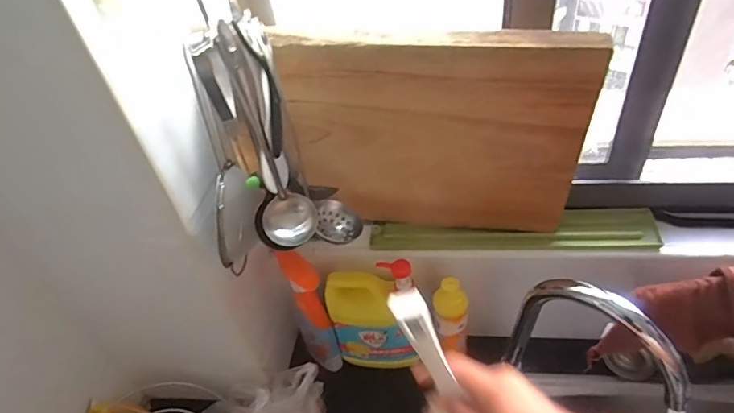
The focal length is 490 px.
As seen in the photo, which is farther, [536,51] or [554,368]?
[554,368]

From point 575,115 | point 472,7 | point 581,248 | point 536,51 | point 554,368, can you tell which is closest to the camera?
point 536,51

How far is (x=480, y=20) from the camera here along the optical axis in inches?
25.73

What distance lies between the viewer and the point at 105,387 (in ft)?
2.580

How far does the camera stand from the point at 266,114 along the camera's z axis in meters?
0.513

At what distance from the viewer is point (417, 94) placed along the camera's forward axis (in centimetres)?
59.8

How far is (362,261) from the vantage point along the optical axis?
2.560 ft

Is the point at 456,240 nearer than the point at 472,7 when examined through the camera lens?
No

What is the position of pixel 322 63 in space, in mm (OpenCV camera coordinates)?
(-51, -165, 574)

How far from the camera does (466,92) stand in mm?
581

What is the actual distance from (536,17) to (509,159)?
0.178 meters

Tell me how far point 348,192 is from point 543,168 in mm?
286

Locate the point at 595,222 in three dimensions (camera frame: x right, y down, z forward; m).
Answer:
(0.366, 0.026, 0.760)

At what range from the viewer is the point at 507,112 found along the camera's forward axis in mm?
590

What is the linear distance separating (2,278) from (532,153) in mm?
726

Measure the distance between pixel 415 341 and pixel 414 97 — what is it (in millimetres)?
312

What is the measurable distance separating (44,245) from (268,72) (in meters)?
0.472

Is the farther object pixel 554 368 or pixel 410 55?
pixel 554 368

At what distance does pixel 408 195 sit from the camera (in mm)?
750

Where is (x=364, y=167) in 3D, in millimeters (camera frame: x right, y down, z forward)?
(-3, -57, 712)

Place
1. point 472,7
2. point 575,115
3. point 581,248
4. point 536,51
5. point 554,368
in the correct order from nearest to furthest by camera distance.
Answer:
point 536,51 → point 575,115 → point 472,7 → point 581,248 → point 554,368

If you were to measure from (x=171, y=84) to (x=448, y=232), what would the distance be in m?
0.453

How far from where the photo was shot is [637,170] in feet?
2.486
